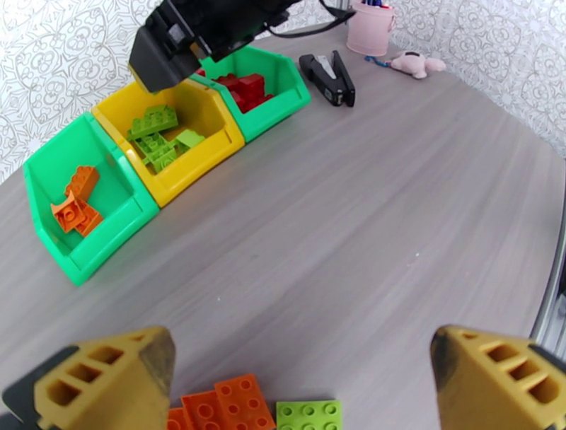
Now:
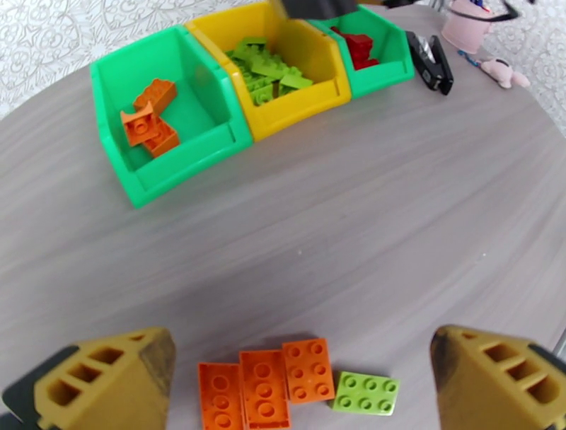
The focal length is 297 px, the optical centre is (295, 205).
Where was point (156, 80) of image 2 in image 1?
[79, 167]
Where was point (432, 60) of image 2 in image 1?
[332, 76]
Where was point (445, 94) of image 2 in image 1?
[351, 106]
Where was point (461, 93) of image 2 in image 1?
[371, 98]
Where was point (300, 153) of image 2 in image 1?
[207, 206]
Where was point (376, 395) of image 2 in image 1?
[318, 419]
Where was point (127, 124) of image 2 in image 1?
[58, 214]
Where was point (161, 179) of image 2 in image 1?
[90, 257]
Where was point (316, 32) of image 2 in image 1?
[200, 87]
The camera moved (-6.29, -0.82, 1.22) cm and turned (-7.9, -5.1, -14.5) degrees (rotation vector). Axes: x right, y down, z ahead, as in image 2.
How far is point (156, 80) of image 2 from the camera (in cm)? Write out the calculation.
In image 1: (79, 167)
Lens distortion: too large to triangulate
Depth ≈ 30.0 cm
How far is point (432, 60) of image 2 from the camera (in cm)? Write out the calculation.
In image 1: (332, 76)
Lens distortion: too large to triangulate
Depth ≈ 38.3 cm
